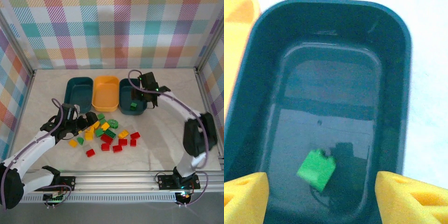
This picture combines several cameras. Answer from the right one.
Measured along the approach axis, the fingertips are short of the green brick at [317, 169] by 76 mm.
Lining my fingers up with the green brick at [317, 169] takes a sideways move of 3 mm left.
